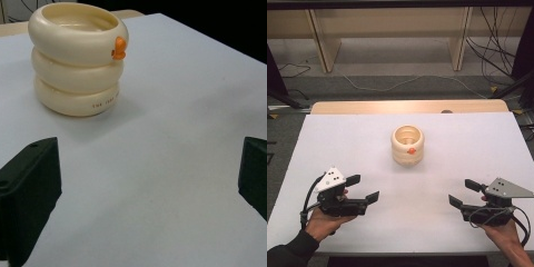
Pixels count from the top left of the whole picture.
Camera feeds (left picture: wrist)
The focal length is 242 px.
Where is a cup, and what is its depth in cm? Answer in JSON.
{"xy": [78, 57], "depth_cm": 22.6}
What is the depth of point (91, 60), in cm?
23.0
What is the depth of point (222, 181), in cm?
26.2
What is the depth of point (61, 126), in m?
0.278
